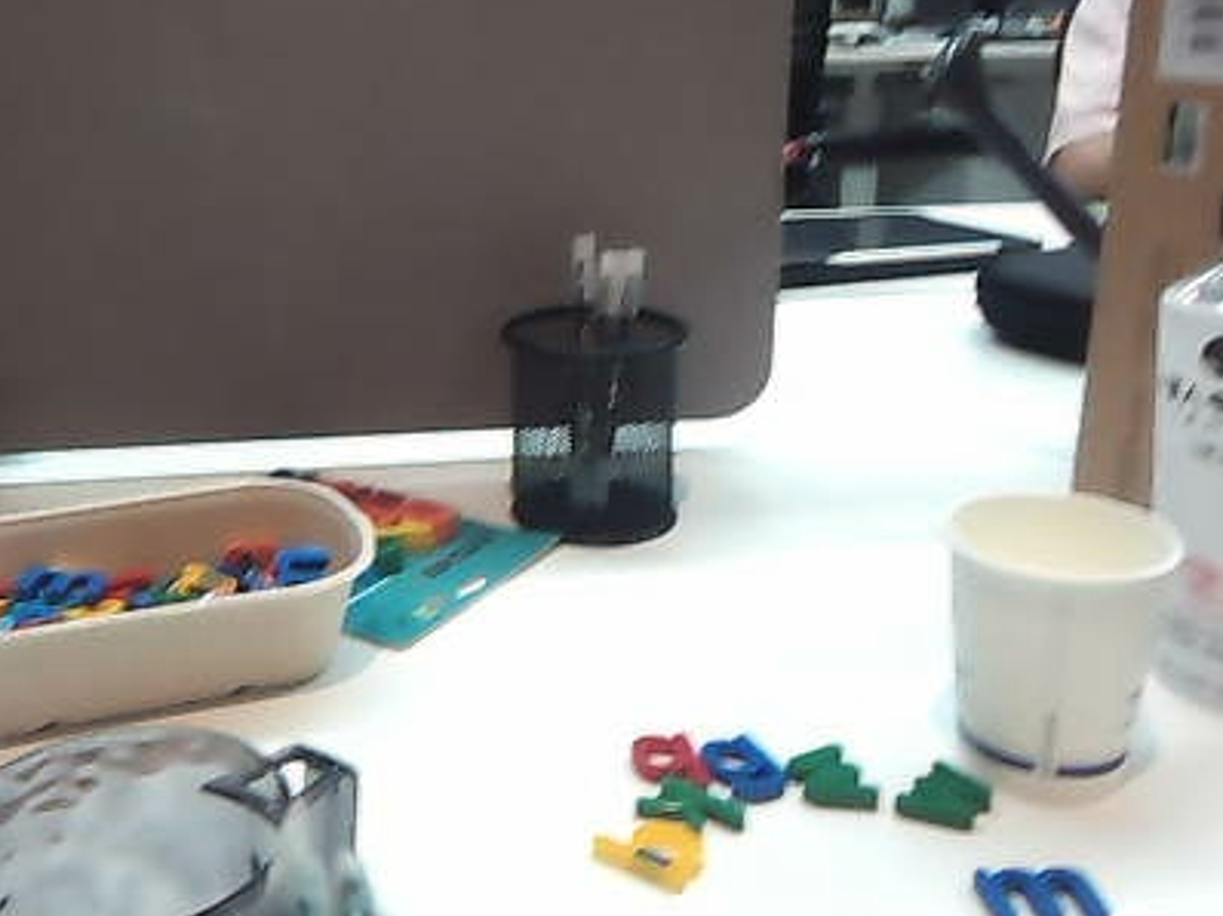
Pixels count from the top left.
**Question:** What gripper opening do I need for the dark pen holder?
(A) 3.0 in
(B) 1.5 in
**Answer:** (A) 3.0 in

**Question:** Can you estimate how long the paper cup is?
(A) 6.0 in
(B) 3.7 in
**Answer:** (B) 3.7 in

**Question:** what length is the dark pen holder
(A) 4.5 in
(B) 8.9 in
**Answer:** (A) 4.5 in

